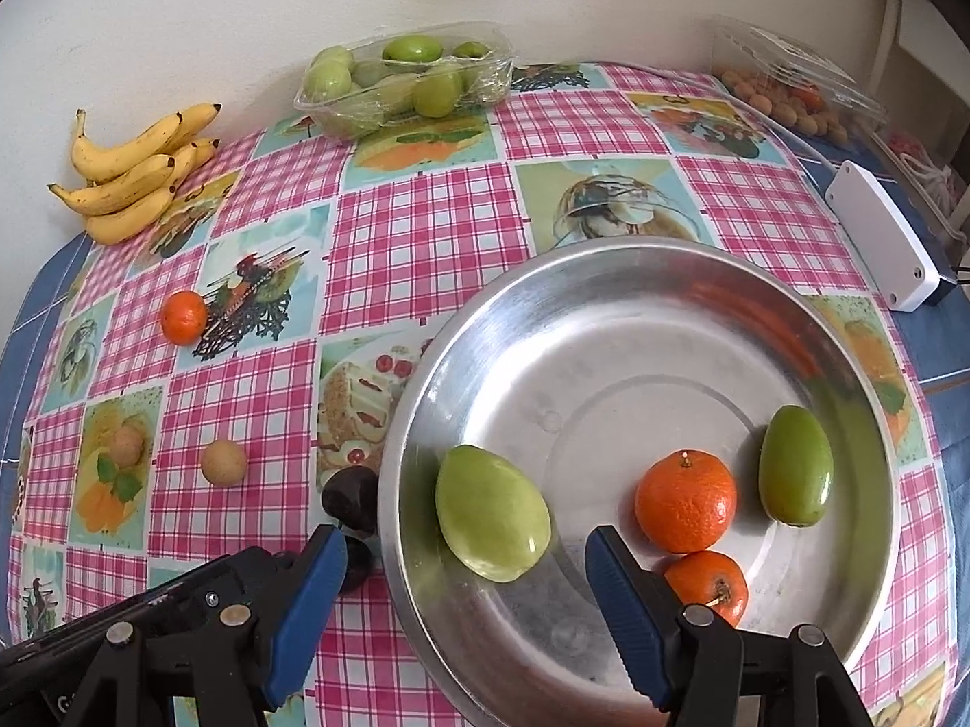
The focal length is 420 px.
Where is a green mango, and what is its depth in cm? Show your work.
Pixel: (492, 513)
Opposite edges: (442, 462), (535, 564)
Apparent size = √((535 - 442)² + (564 - 462)²) = 138 px
Physical size ≈ 5.2 cm
Depth = focal length · physical size / apparent size = 420 · 5.2 / 138 = 15.8 cm
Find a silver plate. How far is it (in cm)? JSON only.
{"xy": [599, 358], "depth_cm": 19.3}
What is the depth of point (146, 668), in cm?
5.5
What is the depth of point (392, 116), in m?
0.278
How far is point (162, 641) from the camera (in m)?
0.065
